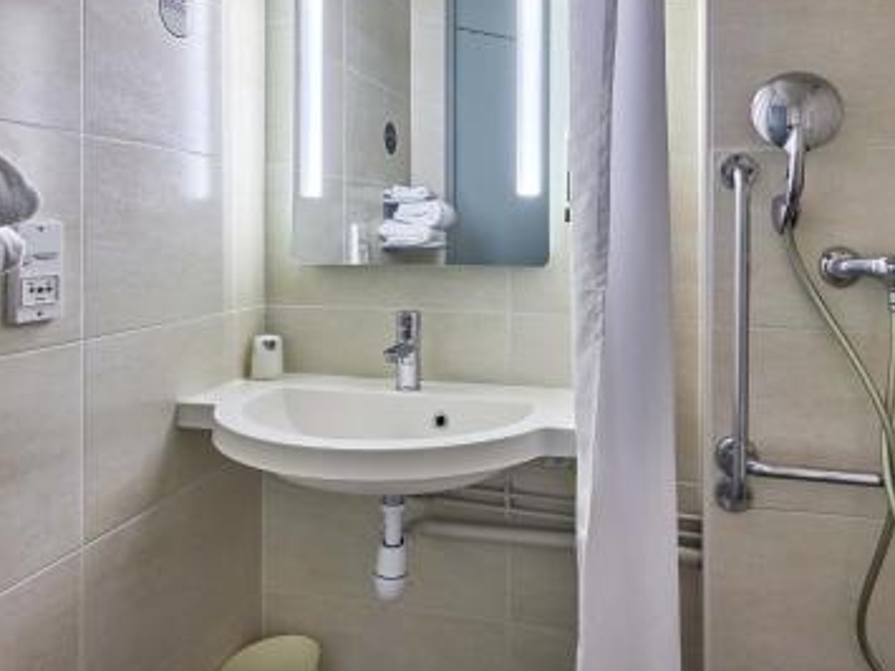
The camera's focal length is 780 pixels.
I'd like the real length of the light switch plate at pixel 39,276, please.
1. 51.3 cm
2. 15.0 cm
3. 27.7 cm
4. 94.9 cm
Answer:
2
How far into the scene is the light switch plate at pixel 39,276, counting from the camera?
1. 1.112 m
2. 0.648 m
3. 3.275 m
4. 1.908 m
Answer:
1
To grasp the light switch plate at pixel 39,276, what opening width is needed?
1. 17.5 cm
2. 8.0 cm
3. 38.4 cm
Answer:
2
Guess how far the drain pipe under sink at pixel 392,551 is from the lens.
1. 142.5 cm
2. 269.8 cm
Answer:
1
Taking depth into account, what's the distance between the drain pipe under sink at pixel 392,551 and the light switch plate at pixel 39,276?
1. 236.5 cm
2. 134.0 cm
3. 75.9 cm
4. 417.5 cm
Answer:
3
